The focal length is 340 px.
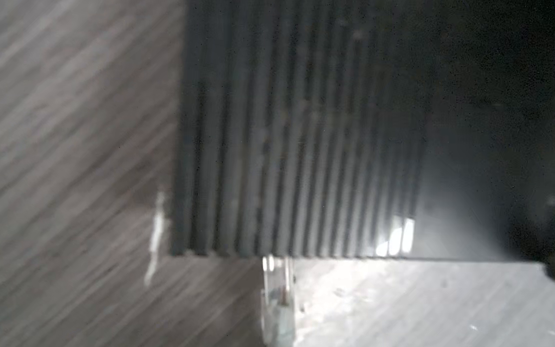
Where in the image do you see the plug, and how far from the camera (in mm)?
(277, 304), 79 mm

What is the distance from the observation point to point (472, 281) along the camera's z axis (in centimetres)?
11.3

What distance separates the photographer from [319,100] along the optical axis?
0.209 ft

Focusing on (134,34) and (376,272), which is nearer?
(134,34)

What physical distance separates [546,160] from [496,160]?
0.014 m

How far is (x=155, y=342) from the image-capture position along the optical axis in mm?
88

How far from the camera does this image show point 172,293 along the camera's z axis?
88 millimetres

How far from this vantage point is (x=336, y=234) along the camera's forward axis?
0.067 metres

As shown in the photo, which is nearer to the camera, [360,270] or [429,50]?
[429,50]

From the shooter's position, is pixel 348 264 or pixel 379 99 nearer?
pixel 379 99

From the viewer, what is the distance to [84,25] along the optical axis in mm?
77

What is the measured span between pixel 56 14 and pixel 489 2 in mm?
93

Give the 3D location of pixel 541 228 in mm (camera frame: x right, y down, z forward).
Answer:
(64, 13, 81)

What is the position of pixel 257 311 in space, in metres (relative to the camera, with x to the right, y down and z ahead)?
(-0.006, 0.037, 0.094)

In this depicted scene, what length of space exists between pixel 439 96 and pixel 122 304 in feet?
0.289

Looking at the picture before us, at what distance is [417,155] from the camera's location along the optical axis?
0.231 ft

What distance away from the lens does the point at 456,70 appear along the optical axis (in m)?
0.071
